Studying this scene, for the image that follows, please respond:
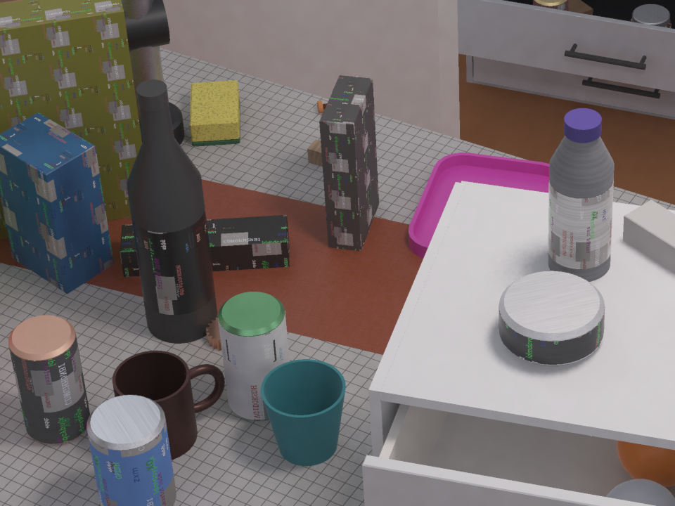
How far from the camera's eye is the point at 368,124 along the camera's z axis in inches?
88.82

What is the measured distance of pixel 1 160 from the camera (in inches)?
87.39

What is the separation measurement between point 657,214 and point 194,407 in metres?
0.56

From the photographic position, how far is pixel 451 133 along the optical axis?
359.9cm

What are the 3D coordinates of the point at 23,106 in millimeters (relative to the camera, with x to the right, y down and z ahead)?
(-339, -158, 2245)

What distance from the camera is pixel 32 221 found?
2239 millimetres

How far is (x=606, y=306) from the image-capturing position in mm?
1719

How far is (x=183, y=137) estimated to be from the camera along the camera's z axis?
247.3cm

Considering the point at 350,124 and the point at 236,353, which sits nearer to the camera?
the point at 236,353

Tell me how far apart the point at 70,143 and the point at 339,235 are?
1.026 ft

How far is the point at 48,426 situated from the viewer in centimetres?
206.5

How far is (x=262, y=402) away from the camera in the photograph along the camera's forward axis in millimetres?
2076

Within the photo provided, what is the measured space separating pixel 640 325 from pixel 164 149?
1.896 ft

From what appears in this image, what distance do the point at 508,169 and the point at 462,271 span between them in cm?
64.4

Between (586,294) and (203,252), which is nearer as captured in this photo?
(586,294)

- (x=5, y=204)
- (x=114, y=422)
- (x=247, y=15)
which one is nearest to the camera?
(x=114, y=422)

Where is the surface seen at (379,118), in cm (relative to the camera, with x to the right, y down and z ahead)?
(5.0, -16.1, 249.2)
